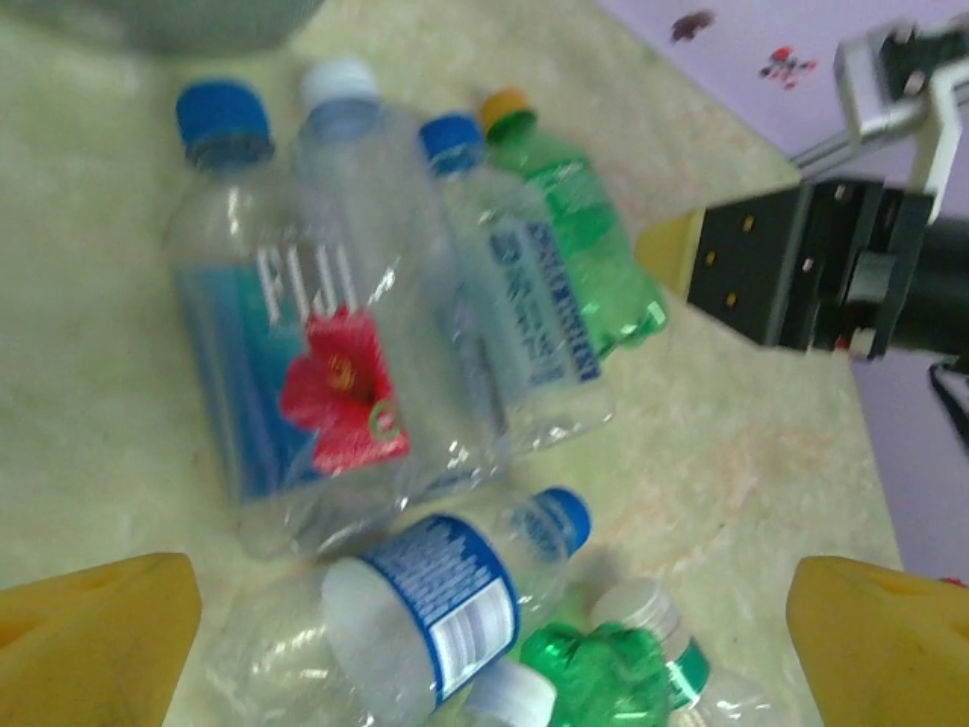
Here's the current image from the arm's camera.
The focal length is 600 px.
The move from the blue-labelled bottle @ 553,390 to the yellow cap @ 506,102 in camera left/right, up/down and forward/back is 1.6 cm left, 15.8 cm up and 8.8 cm forward.
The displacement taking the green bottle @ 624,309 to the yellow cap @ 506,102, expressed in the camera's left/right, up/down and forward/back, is 5.7 cm left, 12.1 cm up and 4.0 cm forward.
